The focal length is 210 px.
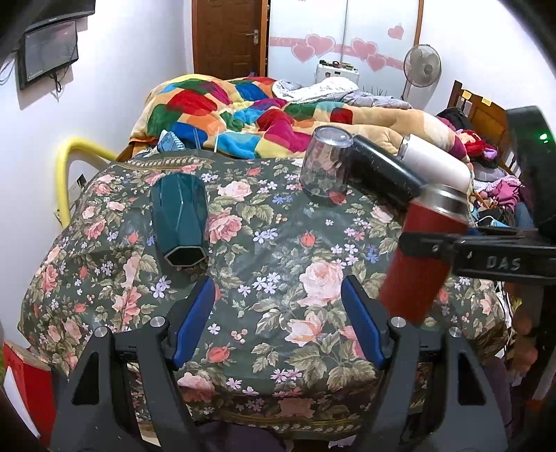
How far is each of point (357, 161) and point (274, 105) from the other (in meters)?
0.568

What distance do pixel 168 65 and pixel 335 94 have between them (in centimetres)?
198.6

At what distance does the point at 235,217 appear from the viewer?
271 millimetres

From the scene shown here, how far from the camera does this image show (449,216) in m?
0.120

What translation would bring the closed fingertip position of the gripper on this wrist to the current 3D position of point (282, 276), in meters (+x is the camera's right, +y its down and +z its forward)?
(0.004, 0.020, 0.088)

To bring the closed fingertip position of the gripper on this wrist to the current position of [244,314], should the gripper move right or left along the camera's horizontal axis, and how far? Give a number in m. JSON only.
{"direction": "left", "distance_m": 0.033}

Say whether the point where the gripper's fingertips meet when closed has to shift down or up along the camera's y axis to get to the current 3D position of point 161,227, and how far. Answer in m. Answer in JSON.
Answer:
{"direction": "up", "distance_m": 0.031}

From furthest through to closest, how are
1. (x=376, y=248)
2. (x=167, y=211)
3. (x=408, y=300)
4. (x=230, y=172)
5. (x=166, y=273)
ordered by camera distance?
(x=230, y=172) > (x=376, y=248) > (x=166, y=273) > (x=167, y=211) > (x=408, y=300)

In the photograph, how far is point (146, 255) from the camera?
0.228m

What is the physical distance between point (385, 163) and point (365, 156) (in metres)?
0.032

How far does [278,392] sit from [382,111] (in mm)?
820

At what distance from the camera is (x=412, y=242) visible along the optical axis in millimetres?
136

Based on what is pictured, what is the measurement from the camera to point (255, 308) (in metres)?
0.196

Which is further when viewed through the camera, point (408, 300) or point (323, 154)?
point (323, 154)

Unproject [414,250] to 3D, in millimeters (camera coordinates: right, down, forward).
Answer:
(100, 19, 134)

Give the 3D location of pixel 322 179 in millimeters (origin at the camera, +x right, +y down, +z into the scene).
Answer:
(59, -60, 280)

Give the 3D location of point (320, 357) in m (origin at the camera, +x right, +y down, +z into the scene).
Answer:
(0.038, 0.122, 0.164)

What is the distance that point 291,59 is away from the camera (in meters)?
1.584

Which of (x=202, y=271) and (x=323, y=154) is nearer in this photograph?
(x=202, y=271)

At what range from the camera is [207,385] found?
143mm

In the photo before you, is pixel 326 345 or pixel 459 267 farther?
pixel 326 345

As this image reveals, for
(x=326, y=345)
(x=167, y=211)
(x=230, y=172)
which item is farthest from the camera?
(x=230, y=172)

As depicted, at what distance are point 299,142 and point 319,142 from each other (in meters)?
0.335

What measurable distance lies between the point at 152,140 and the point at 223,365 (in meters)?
0.738

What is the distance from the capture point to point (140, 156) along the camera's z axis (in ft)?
1.763

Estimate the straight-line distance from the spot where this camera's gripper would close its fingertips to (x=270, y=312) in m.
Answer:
0.081

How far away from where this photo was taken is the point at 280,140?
20.80 inches
